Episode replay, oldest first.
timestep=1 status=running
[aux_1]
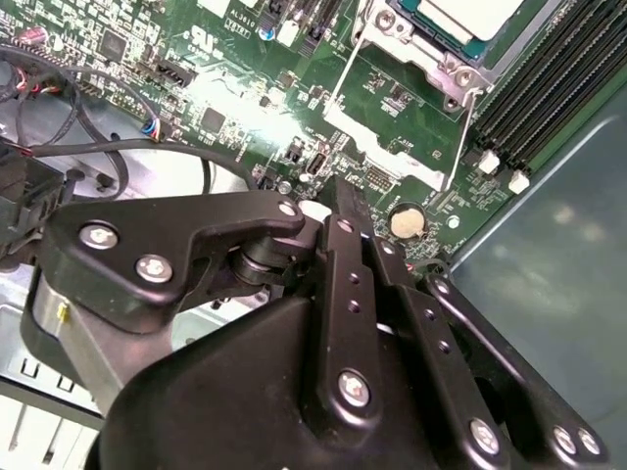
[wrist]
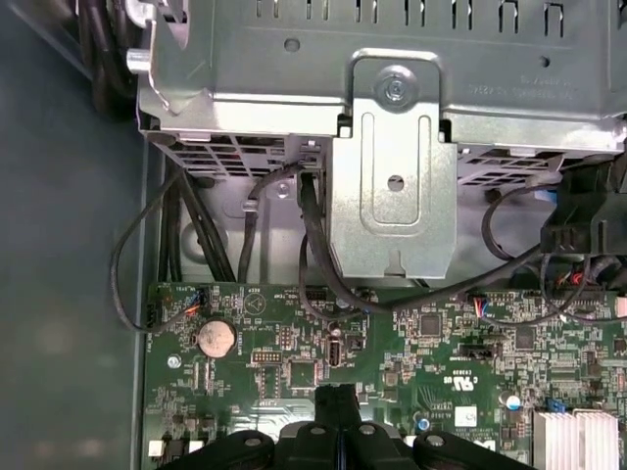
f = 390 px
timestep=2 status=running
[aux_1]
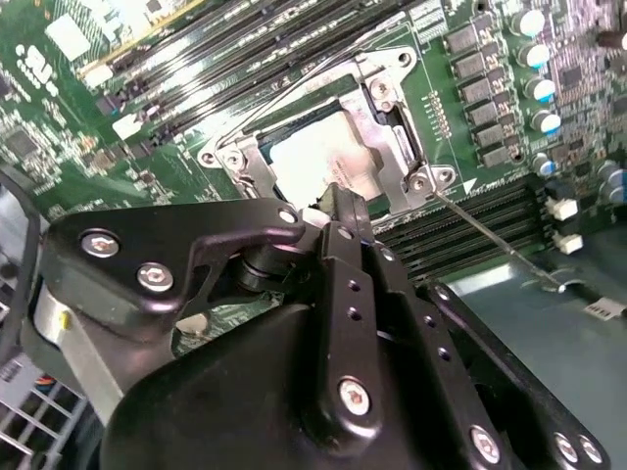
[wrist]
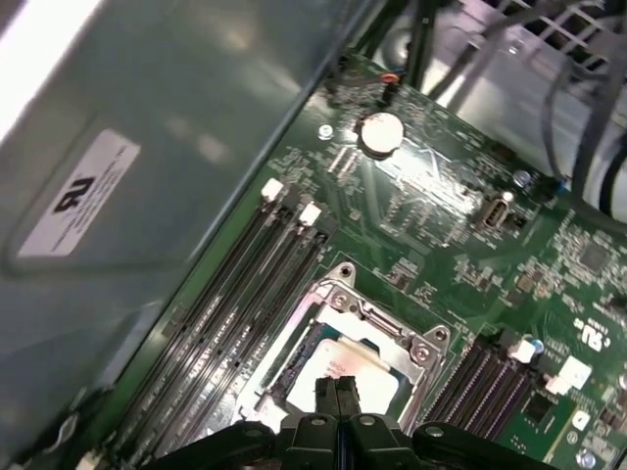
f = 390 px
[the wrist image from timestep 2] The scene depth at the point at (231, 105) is one hundred twenty-two millimetres.
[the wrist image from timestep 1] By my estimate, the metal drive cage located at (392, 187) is one hundred forty-nine millimetres from the camera.
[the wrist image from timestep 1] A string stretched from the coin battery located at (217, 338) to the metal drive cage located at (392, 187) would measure one hundred twenty-nine millimetres.
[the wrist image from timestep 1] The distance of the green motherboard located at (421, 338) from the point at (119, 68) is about two hundred millimetres.
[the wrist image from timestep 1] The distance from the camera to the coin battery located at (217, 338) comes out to two hundred fourteen millimetres.
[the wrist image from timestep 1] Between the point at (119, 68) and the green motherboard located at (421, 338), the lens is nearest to the point at (119, 68).
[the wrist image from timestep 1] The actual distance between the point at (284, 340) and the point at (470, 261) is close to one hundred twenty-five millimetres.
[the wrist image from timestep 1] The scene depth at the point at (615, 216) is one hundred fifty-seven millimetres.
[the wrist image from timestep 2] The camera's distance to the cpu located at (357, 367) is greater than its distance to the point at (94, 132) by one hundred nine millimetres.
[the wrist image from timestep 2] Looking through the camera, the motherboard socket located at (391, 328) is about one hundred eighty-five millimetres away.
